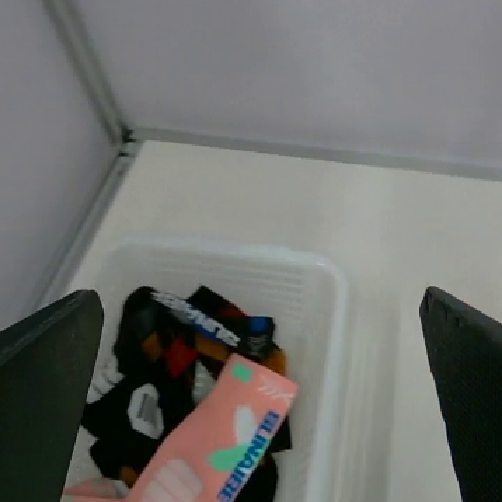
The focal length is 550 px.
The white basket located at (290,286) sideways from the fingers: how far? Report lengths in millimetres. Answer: Estimate: 36 mm to the right.
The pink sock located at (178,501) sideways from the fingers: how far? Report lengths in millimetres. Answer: Estimate: 65 mm to the left.
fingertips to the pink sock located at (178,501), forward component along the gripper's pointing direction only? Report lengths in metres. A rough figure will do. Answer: 0.04 m in the pointing direction.
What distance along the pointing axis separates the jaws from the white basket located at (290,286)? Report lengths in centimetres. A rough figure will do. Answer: Looks like 24 cm.
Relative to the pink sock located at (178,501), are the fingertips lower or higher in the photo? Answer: In the photo, the fingertips appear higher than the pink sock located at (178,501).
